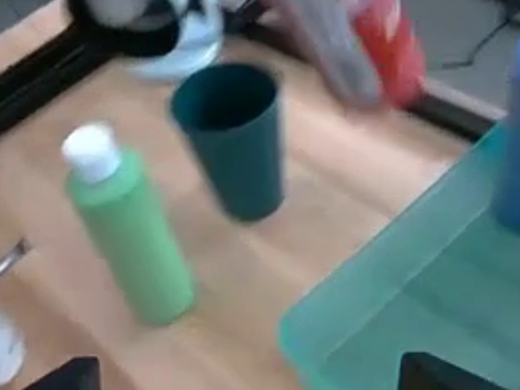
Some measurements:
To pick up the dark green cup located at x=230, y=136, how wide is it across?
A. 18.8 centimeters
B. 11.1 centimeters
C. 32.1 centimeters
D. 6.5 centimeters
D. 6.5 centimeters
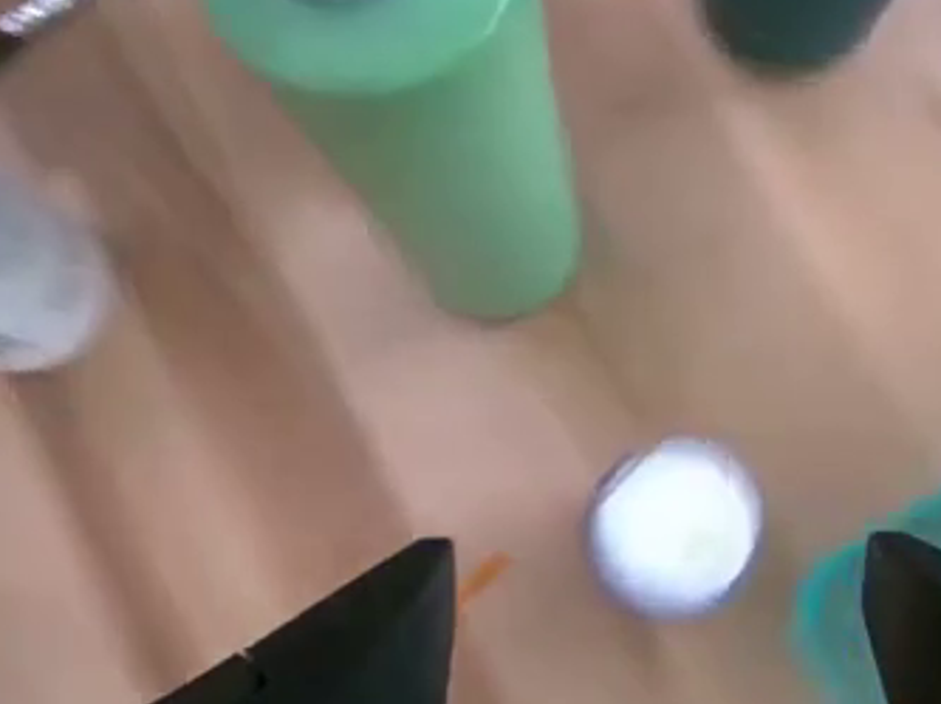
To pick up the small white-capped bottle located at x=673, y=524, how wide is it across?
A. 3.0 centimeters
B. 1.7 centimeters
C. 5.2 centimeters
A. 3.0 centimeters
